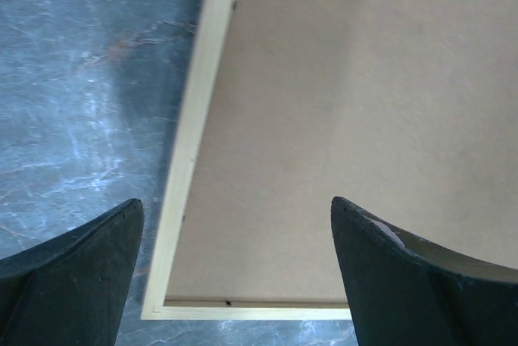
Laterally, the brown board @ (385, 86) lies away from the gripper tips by 0.105 m right.
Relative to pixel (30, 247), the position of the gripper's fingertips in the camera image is higher.
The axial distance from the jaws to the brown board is 0.108 m.
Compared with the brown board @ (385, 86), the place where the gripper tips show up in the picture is lower.
